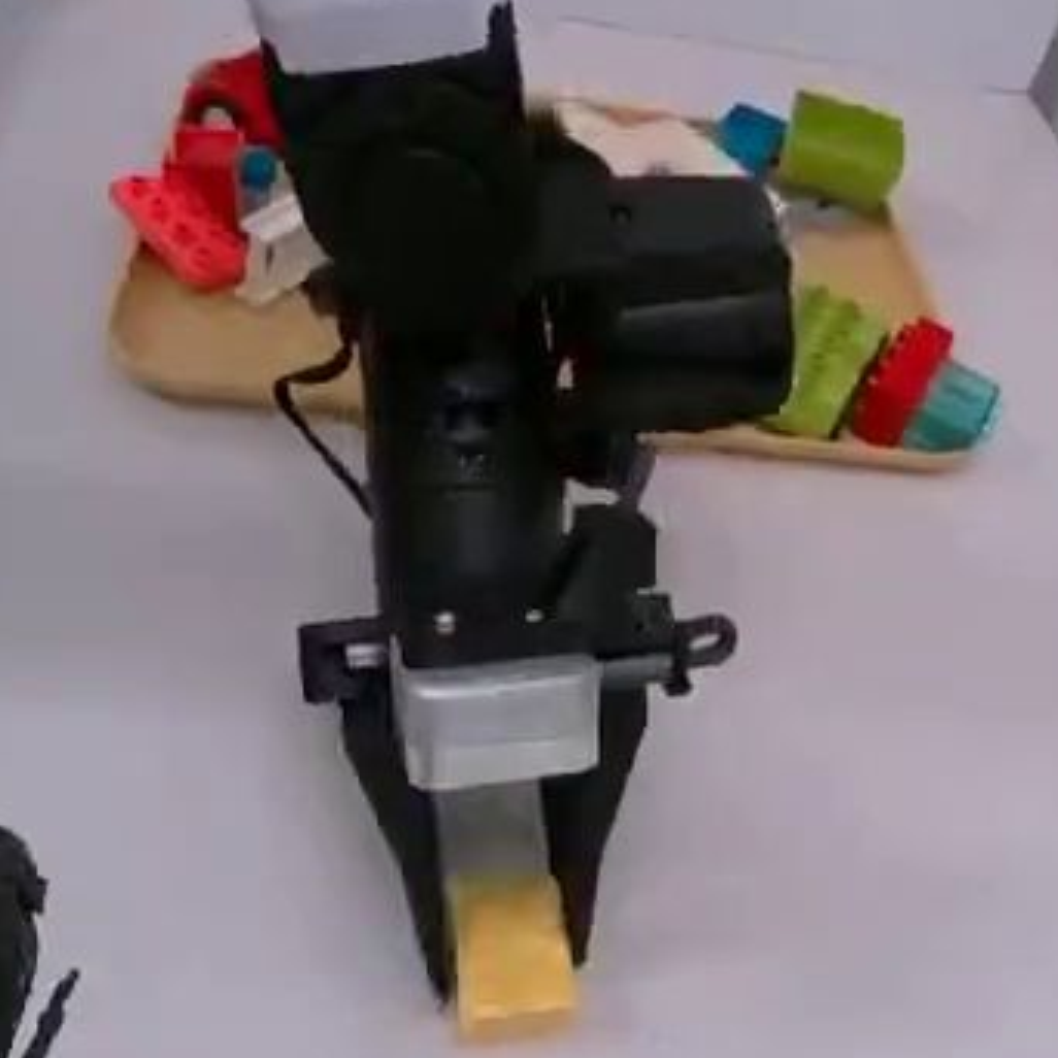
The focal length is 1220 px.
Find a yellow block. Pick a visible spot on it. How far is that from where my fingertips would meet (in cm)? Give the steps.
Where the fingertips would meet: at (618, 889), depth ≈ 9.5 cm
Yellow block: at (515, 954), depth ≈ 33.1 cm
Ahead = object depth − fingertip depth = 33.1 − 9.5 = 23.6 cm
Right of the fingertips ≈ -2.7 cm
Down from the fingertips ≈ 10.5 cm
Straight-line distance = √(ahead² + right² + down²) = √(23.6² + (-2.7)² + 10.5²) = 26.0 cm
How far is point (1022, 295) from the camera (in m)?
0.67
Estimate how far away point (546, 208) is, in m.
0.30
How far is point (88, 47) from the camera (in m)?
0.65
